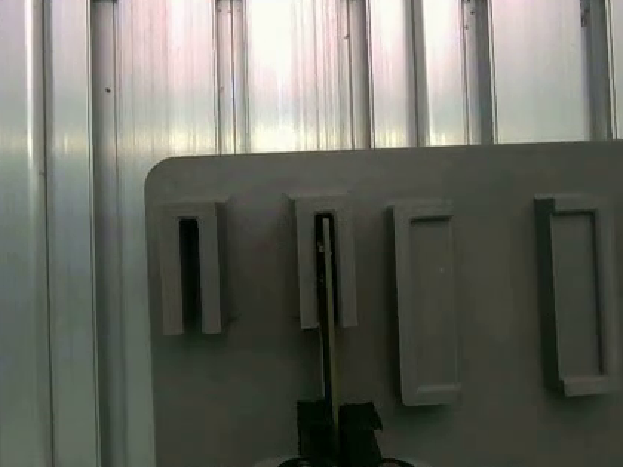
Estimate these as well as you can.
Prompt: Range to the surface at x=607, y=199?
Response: 173 mm

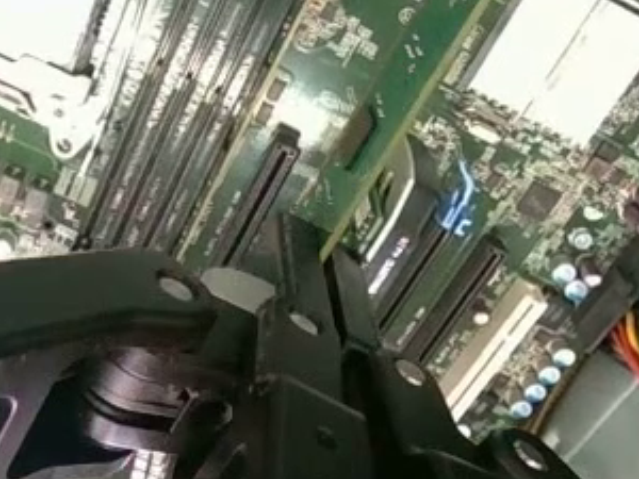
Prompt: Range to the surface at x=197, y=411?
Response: 113 mm

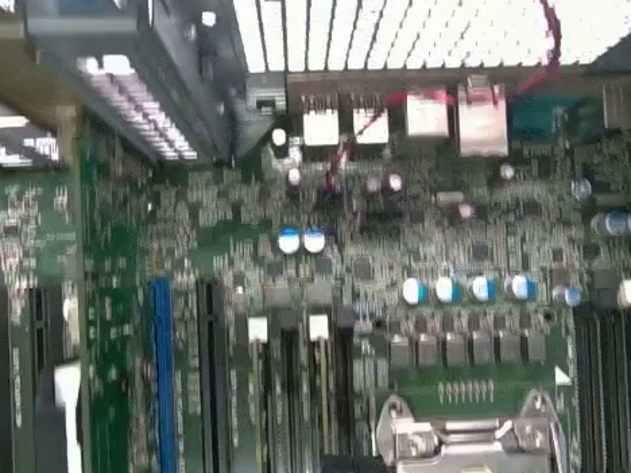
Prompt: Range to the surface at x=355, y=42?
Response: 154 mm

